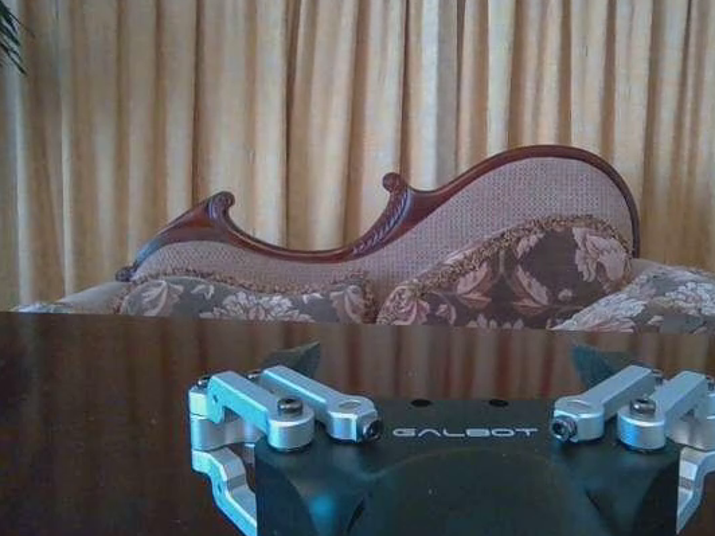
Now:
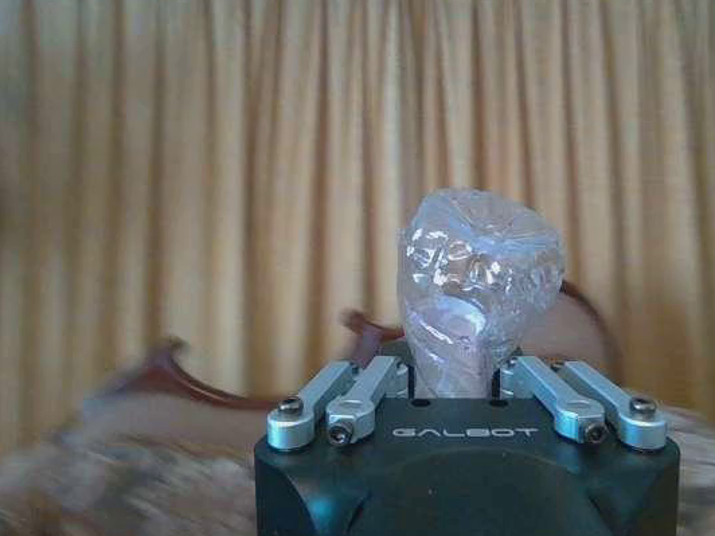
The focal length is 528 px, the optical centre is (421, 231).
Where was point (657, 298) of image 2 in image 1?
[682, 192]
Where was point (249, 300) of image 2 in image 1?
[288, 171]
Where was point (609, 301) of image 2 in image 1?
[635, 187]
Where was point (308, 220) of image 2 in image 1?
[346, 96]
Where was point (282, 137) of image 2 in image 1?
[323, 11]
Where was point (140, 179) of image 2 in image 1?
[183, 47]
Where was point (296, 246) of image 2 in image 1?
[334, 121]
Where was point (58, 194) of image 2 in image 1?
[104, 58]
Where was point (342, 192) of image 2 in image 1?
[380, 69]
